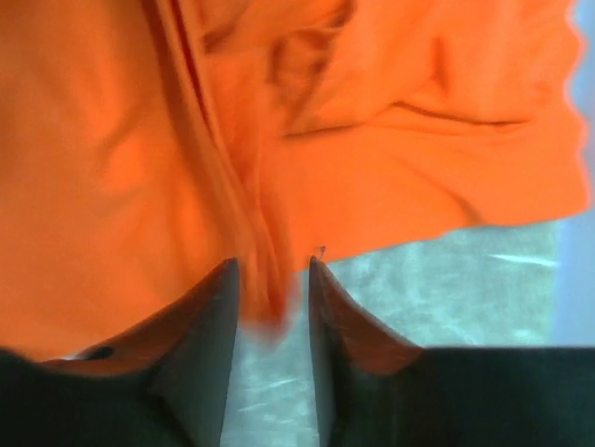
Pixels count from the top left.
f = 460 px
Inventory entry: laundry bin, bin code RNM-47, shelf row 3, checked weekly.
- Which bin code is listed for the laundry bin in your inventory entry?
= The laundry bin's code is RNM-47.
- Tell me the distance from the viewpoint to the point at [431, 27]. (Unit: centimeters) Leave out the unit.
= 20.5
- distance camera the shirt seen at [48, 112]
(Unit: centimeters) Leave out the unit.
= 16.4
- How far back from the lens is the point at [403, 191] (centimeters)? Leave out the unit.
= 24.2
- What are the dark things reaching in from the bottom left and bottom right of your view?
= They are the two fingers of my gripper.
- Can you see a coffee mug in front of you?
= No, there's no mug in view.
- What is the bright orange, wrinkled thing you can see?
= A piece of cloth, perhaps a garment
